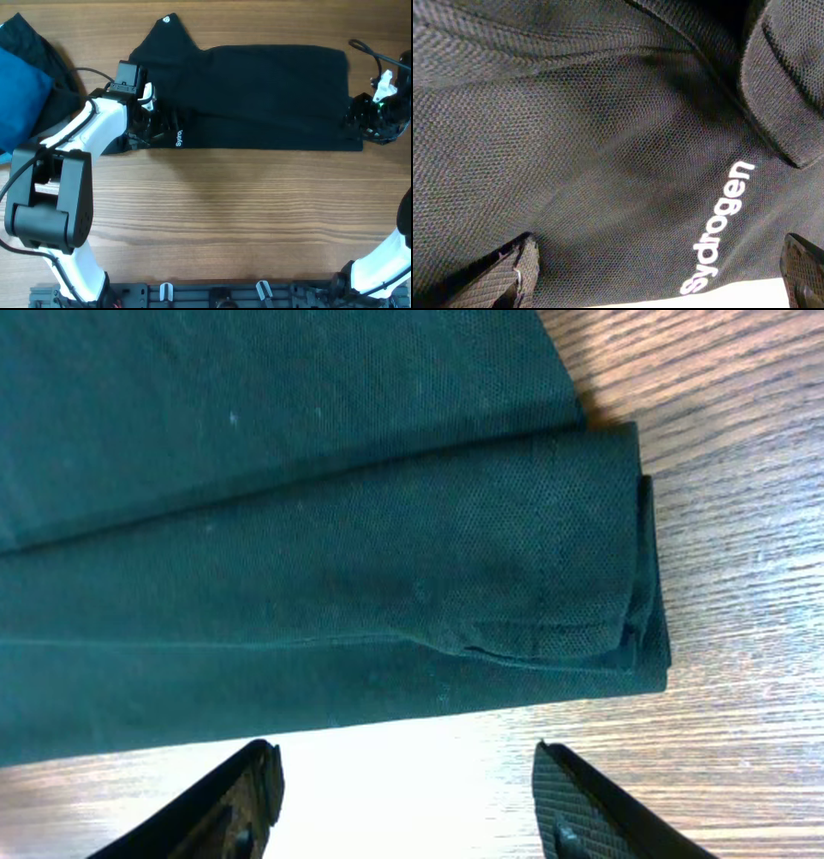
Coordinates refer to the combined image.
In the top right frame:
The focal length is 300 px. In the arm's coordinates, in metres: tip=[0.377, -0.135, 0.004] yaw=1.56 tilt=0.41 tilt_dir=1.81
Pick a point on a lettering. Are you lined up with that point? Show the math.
Lettering: pixel (721, 225)
Where the gripper would land: (641, 220)
Offset right in the image ≈ 0.032 m
Offset up in the image ≈ -0.008 m
Image right, in the arm's axes = (cos(yaw), sin(yaw)) = (cos(1.56), sin(1.56)) = (0.011, 1.000)
Image up, in the arm's axes = (-sin(yaw), cos(yaw)) = (-1.000, 0.011)
Move = offset right · image right + offset up · image up = 0.032 · (0.011, 1.000) + (-0.008) · (-1.000, 0.011) = (0.008, 0.032) m
New position = tip + move = (0.377, -0.135) + (0.008, 0.032) = (0.385, -0.103) m
Length of the move = √(0.008² + 0.032²) = 0.033 m
Lined up (within 0.02 m)? 0.033 ≥ 0.02, so no
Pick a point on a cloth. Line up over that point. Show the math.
Cloth: pixel (597, 142)
Where the gripper would land: (641, 220)
Offset right in the image ≈ -0.015 m
Offset up in the image ≈ 0.034 m
Image right, in the arm's axes = (cos(yaw), sin(yaw)) = (cos(1.56), sin(1.56)) = (0.011, 1.000)
Image up, in the arm's axes = (-sin(yaw), cos(yaw)) = (-1.000, 0.011)
Move = offset right · image right + offset up · image up = -0.015 · (0.011, 1.000) + 0.034 · (-1.000, 0.011) = (-0.034, -0.015) m
New position = tip + move = (0.377, -0.135) + (-0.034, -0.015) = (0.343, -0.150) m
Length of the move = √((-0.034)² + (-0.015)²) = 0.037 m
Already lined up (within 0.02 m)? 0.037 ≥ 0.02, so no
